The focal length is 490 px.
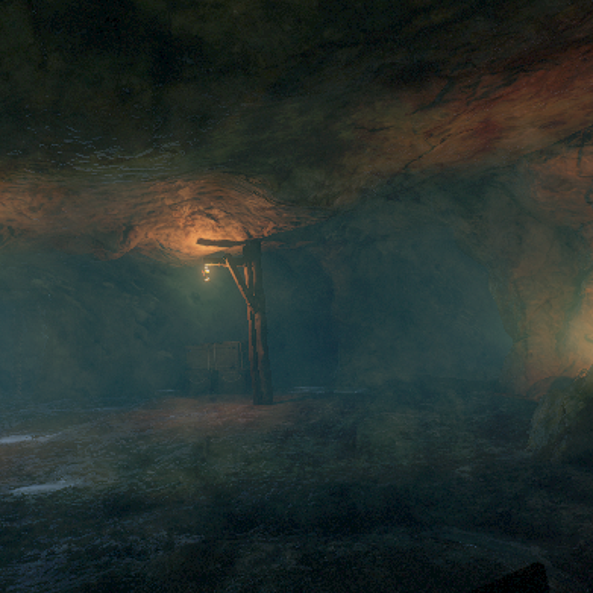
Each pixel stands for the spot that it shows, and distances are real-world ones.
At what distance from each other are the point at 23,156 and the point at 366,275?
1273 cm

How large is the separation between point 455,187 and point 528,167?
6.92 feet

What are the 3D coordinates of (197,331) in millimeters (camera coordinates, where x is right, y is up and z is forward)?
(-4489, -1485, 21846)

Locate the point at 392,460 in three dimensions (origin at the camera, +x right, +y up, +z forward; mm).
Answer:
(1371, -2373, 7844)

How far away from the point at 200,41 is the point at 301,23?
1015mm

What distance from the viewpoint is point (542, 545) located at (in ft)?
16.1

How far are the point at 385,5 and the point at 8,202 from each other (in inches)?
374

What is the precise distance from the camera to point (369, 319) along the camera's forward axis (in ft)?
56.7

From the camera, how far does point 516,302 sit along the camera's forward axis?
40.5ft

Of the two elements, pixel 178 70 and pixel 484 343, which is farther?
pixel 484 343

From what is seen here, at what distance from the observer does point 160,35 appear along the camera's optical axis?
4.36 metres

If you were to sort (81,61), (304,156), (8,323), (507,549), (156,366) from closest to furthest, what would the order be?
(81,61)
(507,549)
(304,156)
(156,366)
(8,323)

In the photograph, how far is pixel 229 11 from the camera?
413 cm

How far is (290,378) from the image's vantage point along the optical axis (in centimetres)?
1997

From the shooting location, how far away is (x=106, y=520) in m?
5.82

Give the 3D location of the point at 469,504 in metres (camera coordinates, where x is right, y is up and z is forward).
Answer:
(1.84, -2.21, 5.91)

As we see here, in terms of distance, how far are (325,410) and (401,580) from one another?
8628 millimetres

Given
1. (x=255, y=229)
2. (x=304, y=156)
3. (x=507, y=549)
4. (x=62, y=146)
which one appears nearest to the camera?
(x=507, y=549)

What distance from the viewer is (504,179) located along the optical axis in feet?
38.2

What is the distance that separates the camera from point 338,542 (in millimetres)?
4843

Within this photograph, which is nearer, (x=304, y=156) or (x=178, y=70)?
(x=178, y=70)

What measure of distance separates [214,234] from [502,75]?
893 centimetres

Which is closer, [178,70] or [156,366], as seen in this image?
[178,70]
